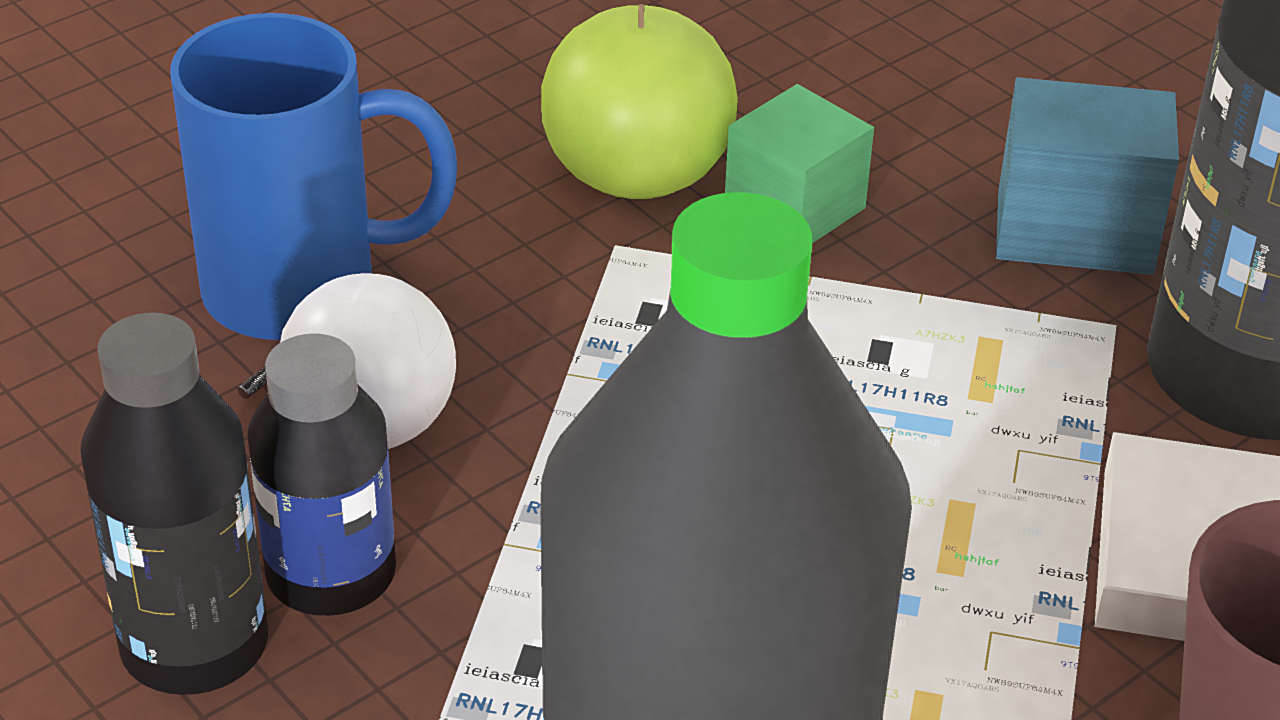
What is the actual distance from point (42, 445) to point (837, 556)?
45.7 centimetres

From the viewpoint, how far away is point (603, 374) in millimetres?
931

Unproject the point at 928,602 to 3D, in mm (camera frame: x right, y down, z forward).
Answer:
(104, 87, 845)

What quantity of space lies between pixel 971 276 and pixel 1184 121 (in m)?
0.155

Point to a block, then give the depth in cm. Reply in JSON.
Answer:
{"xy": [1087, 175], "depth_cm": 95.5}

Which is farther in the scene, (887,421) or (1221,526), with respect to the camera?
(887,421)

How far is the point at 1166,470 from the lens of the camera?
86.7 centimetres

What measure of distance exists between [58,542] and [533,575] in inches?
6.85

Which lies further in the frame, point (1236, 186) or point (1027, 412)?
point (1027, 412)

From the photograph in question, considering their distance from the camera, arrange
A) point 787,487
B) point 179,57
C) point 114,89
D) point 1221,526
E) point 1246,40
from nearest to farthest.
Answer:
1. point 787,487
2. point 1221,526
3. point 1246,40
4. point 179,57
5. point 114,89

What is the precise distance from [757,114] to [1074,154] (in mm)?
134

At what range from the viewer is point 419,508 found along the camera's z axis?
87.5 centimetres

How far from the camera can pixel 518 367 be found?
36.76 inches

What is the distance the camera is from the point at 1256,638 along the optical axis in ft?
2.591

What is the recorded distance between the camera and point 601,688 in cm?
55.4

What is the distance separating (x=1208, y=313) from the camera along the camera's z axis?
889 millimetres

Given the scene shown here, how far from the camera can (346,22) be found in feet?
3.643

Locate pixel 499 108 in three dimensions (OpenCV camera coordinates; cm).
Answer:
(-6.3, -11.3, 106.2)
